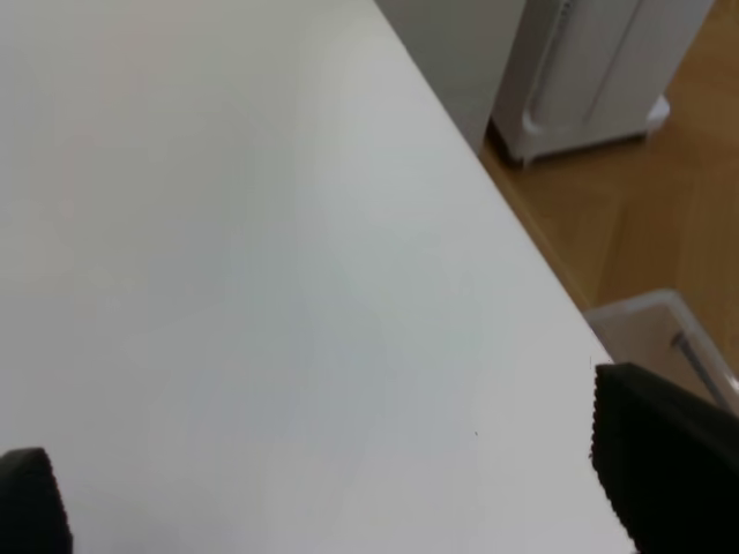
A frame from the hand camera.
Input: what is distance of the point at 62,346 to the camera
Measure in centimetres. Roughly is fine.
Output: 37
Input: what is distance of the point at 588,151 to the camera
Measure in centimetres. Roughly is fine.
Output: 122
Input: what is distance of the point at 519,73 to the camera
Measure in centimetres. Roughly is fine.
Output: 104
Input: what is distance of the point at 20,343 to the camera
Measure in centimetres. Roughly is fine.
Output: 37
